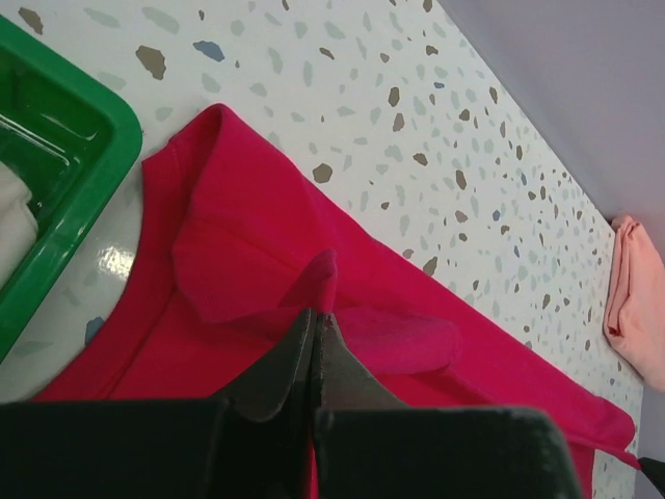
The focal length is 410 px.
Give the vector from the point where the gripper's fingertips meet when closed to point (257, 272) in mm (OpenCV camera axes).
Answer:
(-41, -12, 95)

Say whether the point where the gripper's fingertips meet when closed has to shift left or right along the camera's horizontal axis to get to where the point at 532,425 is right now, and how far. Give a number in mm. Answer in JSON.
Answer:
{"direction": "right", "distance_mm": 24}

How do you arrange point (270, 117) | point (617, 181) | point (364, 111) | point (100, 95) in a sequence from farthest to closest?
point (617, 181) > point (364, 111) > point (270, 117) > point (100, 95)

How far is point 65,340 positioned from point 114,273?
4.0 cm

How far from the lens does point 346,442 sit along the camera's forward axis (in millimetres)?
32

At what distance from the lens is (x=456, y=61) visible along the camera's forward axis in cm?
41.8

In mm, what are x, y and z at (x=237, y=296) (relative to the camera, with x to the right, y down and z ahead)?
(-59, 26, 236)

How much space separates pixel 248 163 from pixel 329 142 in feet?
0.28

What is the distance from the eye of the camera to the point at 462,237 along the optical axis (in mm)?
409

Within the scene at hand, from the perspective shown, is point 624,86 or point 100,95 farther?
point 624,86

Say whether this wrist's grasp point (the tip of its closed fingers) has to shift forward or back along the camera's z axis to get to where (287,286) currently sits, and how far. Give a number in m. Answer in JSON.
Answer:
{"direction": "forward", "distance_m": 0.102}

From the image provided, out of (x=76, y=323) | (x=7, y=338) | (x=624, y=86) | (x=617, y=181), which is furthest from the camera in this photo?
(x=617, y=181)

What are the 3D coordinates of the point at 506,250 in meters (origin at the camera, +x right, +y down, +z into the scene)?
(0.190, -0.003, 0.458)

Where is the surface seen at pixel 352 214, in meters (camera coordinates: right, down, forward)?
(0.011, -0.030, 0.320)

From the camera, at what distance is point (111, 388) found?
208 mm

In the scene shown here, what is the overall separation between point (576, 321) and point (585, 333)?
36mm

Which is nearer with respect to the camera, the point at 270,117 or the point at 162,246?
the point at 162,246

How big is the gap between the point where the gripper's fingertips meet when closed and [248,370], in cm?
5.9

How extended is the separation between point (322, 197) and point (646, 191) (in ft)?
1.89

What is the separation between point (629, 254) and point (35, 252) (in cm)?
76.8

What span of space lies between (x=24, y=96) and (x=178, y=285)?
0.11 meters

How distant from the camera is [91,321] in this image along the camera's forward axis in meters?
0.21

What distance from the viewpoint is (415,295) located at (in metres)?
0.34

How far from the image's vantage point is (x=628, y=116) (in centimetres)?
48.8

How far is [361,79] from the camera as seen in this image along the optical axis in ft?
1.09

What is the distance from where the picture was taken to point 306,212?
26.4cm
